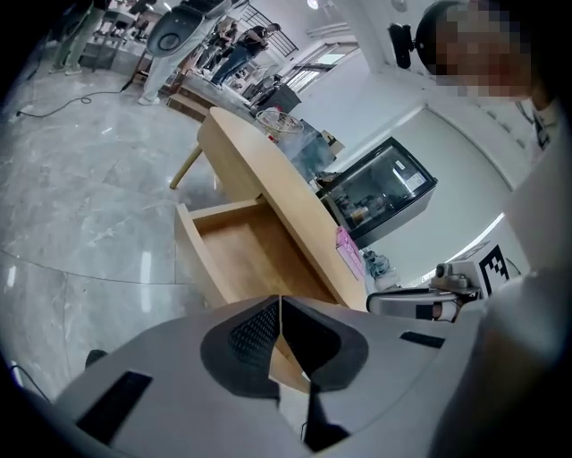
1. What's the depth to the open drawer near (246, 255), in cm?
approx. 30.6 centimeters
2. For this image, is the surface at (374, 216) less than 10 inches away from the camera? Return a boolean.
false
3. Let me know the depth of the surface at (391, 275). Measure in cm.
approx. 110.1 centimeters
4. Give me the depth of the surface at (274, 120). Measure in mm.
approx. 1732 millimeters
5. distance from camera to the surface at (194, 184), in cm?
approx. 71.2 centimeters
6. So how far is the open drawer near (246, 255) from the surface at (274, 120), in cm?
approx. 220.0 centimeters
